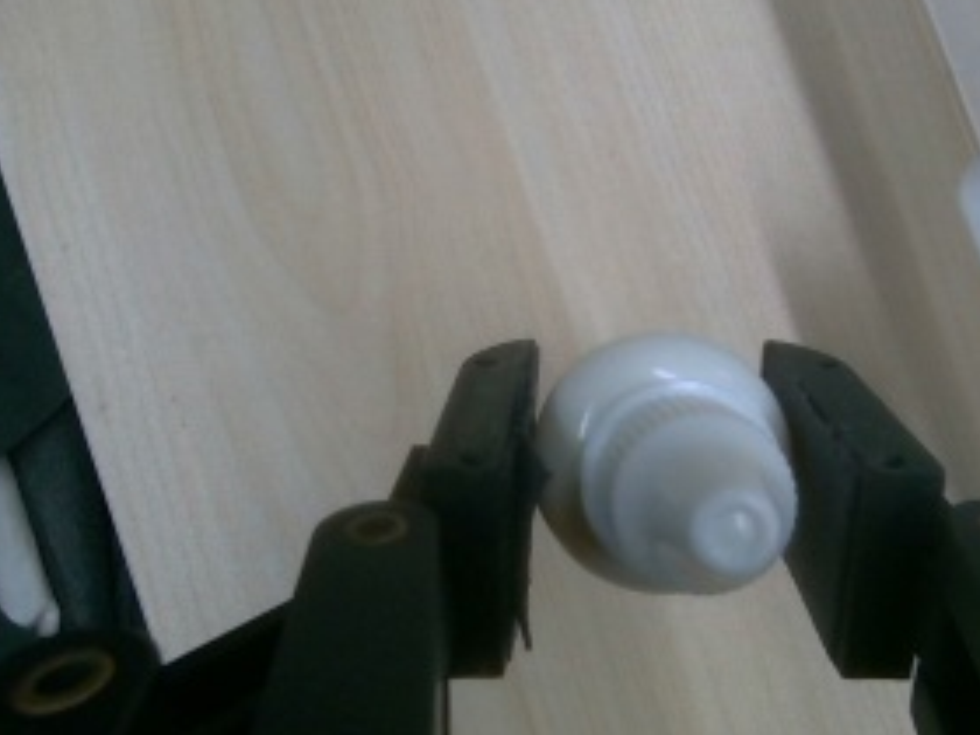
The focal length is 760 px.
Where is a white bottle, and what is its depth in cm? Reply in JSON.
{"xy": [663, 435], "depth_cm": 7.7}
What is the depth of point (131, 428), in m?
0.17
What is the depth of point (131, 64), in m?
0.17
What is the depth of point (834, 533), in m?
0.08
